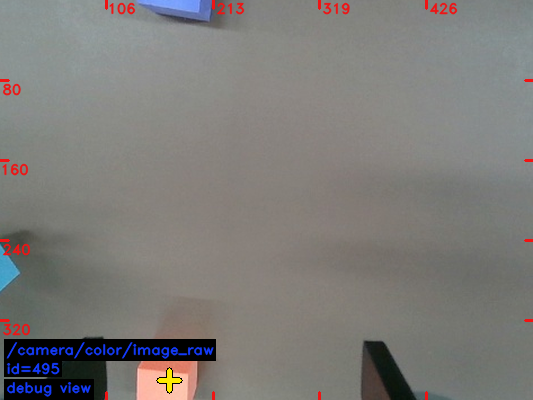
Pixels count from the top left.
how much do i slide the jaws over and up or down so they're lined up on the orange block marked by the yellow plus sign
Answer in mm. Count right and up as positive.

(-98, -199)

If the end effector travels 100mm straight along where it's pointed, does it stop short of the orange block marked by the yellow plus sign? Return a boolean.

true

